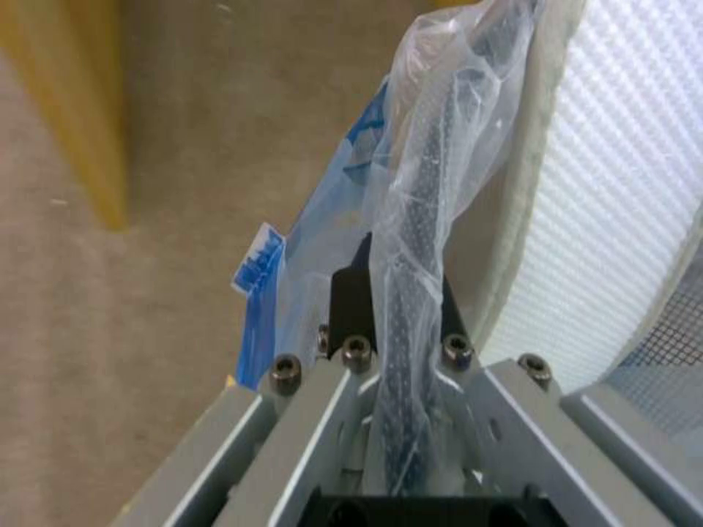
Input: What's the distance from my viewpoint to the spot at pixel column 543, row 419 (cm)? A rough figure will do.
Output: approximately 7 cm
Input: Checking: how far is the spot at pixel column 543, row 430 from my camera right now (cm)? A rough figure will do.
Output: approximately 7 cm
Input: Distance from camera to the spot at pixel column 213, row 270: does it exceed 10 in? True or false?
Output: true
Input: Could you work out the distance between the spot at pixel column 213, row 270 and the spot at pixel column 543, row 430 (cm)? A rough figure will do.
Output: approximately 50 cm
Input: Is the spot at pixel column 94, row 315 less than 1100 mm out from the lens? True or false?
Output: true
